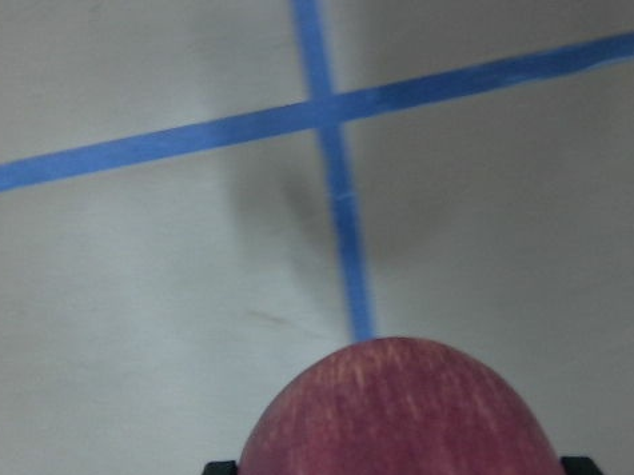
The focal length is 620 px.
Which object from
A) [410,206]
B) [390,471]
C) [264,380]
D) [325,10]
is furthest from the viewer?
[264,380]

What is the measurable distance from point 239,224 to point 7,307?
10.4cm

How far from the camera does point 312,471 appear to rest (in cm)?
12.2

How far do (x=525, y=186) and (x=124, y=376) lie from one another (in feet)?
0.614

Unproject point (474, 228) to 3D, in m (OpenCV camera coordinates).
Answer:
(0.064, -0.004, 0.250)

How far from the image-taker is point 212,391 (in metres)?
0.273

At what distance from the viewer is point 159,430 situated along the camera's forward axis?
0.917 ft

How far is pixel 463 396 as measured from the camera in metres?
0.137

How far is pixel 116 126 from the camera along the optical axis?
0.240 meters

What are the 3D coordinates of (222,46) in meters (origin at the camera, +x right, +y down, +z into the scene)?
(-0.034, -0.070, 0.230)

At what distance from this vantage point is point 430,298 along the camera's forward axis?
0.259m

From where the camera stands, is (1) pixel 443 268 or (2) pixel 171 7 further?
(1) pixel 443 268

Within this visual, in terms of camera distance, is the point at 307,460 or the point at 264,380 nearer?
the point at 307,460

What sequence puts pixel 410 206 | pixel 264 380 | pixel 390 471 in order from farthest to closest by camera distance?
pixel 264 380 → pixel 410 206 → pixel 390 471

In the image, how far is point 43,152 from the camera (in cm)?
24.3

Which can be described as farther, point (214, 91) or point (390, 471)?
point (214, 91)

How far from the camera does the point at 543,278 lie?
0.256 metres

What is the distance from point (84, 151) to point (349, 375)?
0.154m

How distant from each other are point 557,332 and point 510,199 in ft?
0.214

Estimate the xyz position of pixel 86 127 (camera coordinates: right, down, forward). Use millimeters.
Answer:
(-87, -41, 240)

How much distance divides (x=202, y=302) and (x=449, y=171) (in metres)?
0.115

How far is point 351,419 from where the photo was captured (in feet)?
0.423
